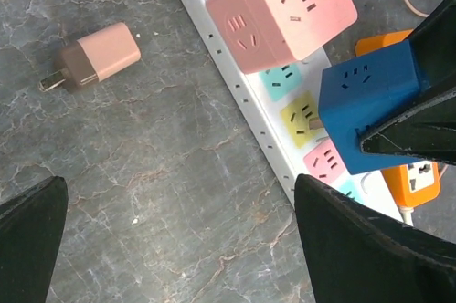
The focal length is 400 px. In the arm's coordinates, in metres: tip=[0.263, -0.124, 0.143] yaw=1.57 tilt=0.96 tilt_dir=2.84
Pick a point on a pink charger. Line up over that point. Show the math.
Pink charger: at (284, 8)
Spot straight below the gripper: (104, 166)
Error right in the image ≈ 0.084 m
Error up in the image ≈ 0.091 m
Image right, in the arm's axes = (cos(yaw), sin(yaw)) = (cos(1.57), sin(1.57)) = (0.001, 1.000)
Image up, in the arm's axes = (-sin(yaw), cos(yaw)) = (-1.000, 0.001)
Move = error right * image right + error up * image up = 0.084 * (0.001, 1.000) + 0.091 * (-1.000, 0.001) = (-0.091, 0.084) m
Target = tip + move = (0.263, -0.124) + (-0.091, 0.084) = (0.172, -0.040) m
Length of the move = sqrt((-0.091)^2 + 0.084^2) = 0.124 m
Lined up before the move (within 0.02 m)? 0.124 >= 0.02, so no
